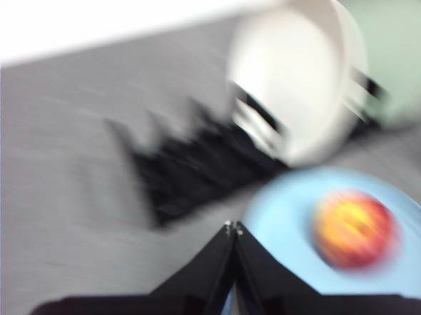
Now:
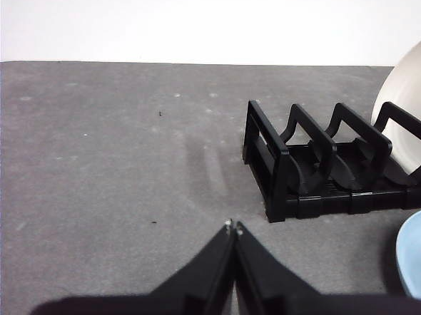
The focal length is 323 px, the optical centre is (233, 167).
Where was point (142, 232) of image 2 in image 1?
[38, 278]
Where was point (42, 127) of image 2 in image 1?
out of view
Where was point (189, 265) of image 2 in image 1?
on the gripper
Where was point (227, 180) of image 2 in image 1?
[112, 198]
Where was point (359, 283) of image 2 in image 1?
hidden
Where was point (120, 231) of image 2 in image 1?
[18, 283]
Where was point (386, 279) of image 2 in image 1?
hidden
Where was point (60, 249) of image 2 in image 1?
out of view
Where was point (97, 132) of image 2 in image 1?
out of view
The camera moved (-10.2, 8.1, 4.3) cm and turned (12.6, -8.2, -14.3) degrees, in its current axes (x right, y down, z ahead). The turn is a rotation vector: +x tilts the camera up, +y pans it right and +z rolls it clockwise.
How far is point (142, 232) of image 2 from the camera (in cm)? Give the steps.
Match in image 1: (38, 278)
Lens distortion: small
Corrected for the turn = (38, 278) rotated by (-12.6, 8.2, 14.3) degrees = (53, 303)
Shift in x = 53 − 142 = -89 px
Pixels from centre = 53 − 233 = -180 px
Depth = (focal length × move right − pixels from centre × move ahead) / shift = (323 × (-10.2) − (-180) × 4.3) / (-89) = (-3294.6 − (-774)) / (-89) = -2520.6 / (-89) = 28.3 cm
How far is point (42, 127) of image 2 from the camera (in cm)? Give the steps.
Match in image 1: out of view, so can't triangulate
Estimated depth ≈ 43.5 cm
